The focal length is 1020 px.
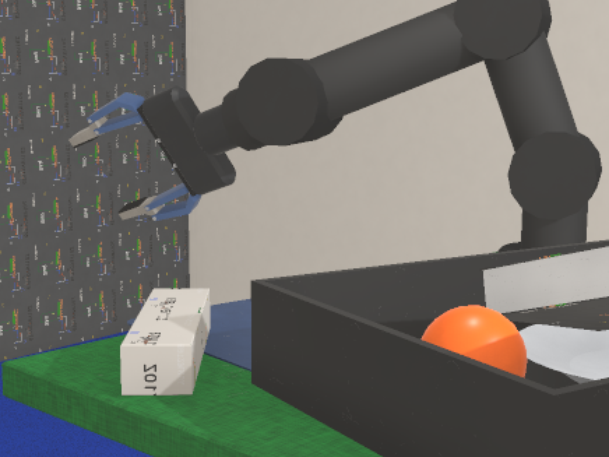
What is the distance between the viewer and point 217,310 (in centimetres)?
94.1

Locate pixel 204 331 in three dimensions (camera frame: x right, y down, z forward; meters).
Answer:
(-0.079, 0.082, 0.811)

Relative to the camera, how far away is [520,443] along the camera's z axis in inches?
19.04

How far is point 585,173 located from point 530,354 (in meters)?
0.338

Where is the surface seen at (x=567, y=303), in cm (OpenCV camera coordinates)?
(16.8, 4.8, 64.2)

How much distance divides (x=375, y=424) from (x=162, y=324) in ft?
0.701

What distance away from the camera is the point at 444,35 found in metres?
1.031

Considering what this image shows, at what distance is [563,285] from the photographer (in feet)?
2.126

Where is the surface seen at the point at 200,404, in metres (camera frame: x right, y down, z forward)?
(-0.069, 0.117, 0.683)

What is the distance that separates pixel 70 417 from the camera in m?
0.727

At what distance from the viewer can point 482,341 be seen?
61.7 cm

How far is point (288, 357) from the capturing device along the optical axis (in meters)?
0.678

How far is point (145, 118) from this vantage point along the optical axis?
1154 millimetres

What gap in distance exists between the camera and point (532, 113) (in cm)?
103.0
